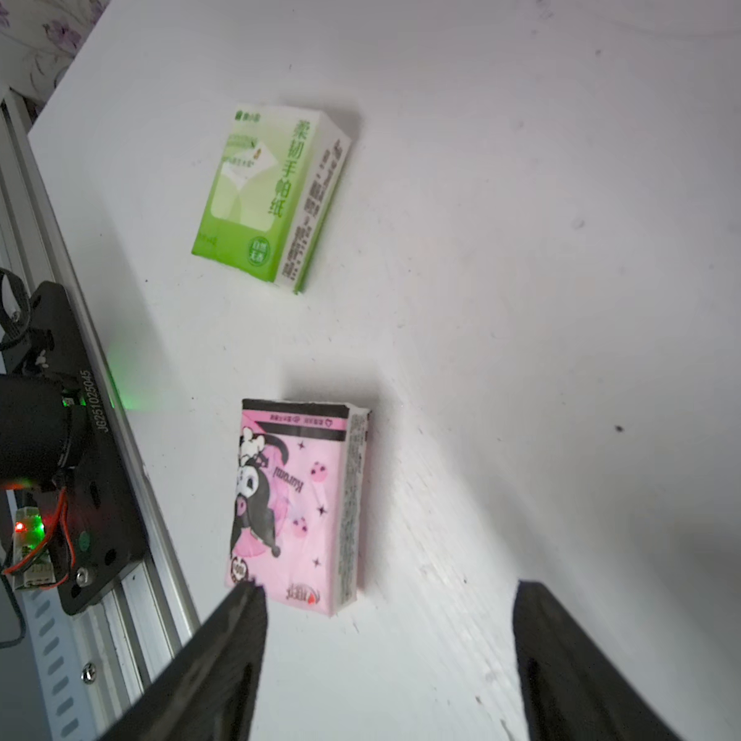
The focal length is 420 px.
10 cm of clearance, enough for the light green pack? Answer yes or no. yes
From where this photo was taken, how far away is the light green pack? Reply in plain English. The light green pack sits 18.0 cm from the camera.
